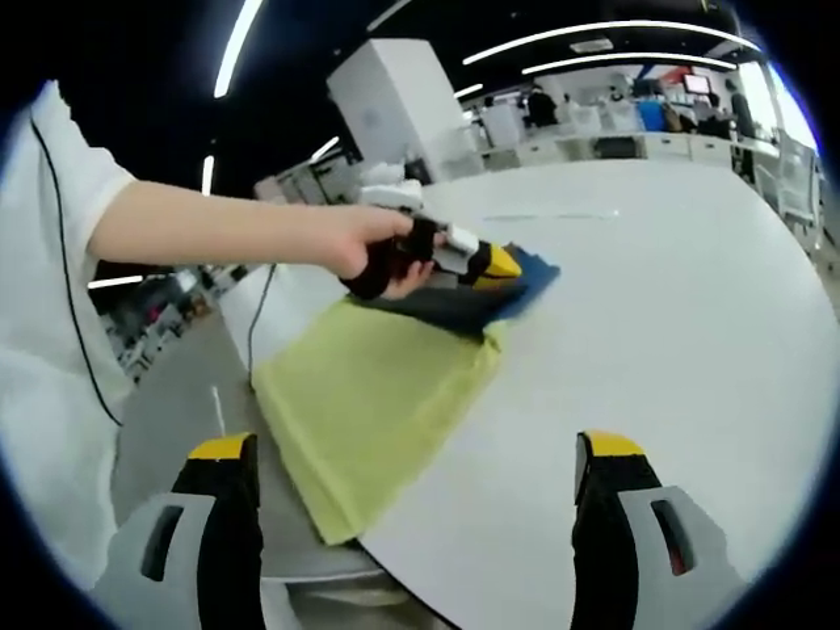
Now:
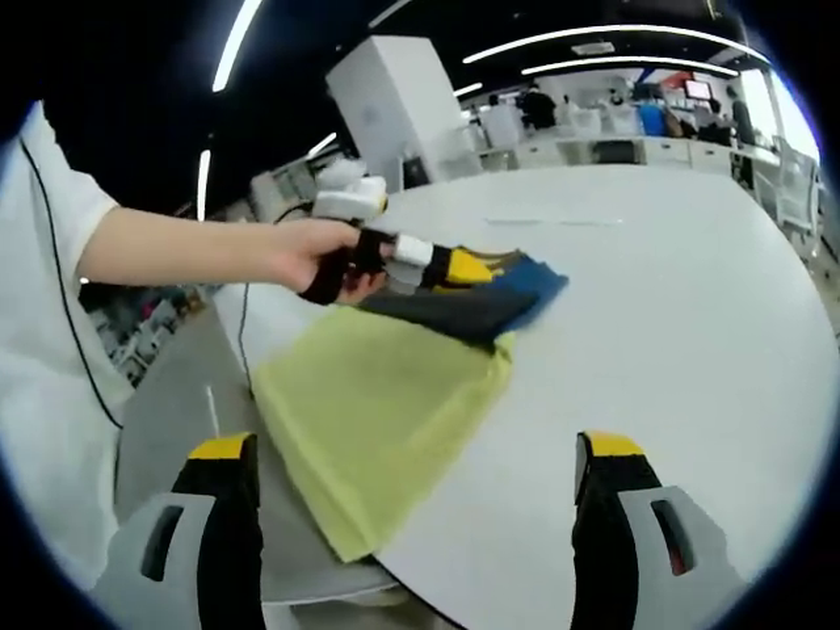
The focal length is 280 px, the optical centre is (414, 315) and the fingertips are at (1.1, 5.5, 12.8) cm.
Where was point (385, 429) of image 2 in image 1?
[376, 418]
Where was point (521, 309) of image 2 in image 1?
[510, 298]
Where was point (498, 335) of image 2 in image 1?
[487, 324]
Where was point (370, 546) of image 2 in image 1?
[355, 530]
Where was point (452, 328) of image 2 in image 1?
[443, 319]
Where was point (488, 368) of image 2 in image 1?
[476, 357]
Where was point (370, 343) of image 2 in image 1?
[366, 336]
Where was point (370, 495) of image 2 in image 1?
[359, 481]
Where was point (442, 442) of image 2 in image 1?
[430, 430]
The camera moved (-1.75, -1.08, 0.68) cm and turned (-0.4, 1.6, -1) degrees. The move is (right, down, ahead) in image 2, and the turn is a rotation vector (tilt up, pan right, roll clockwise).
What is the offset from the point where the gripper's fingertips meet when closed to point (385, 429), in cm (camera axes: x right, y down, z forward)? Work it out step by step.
In image 1: (376, 418)
Lens distortion: small
Corrected for the turn = (376, 418) rotated by (0.4, -1.6, 1) degrees = (366, 415)
Parallax in x = 366 - 385 = -19 px
Pixels from centre = 366 - 414 = -48 px
Depth = (focal length × move right - pixels from centre × move ahead) / parallax = (280 × (-1.75) - (-48) × 0.68) / (-19) = (-490 - (-32.64)) / (-19) = -457.36 / (-19) = 24.1 cm
Right of the camera ≈ -2.7 cm
Down from the camera ≈ 10.5 cm
Offset = (right, down, depth) - fingertips = (-2.7, 10.5, 24.1) - (1.1, 5.5, 12.8) = (-3.8, 5.0, 11.3) cm
Between the fingers? no
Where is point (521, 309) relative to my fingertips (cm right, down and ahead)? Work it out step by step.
In image 1: (510, 298)
Lens distortion: too large to triangulate
Depth by eye ≈ 28.8 cm
Right of the camera ≈ 11.6 cm
Down from the camera ≈ -0.7 cm
Offset = (right, down, depth) - fingertips = (11.6, -0.7, 28.8) - (1.1, 5.5, 12.8) = (10.5, -6.2, 16.0) cm
Between the fingers? no
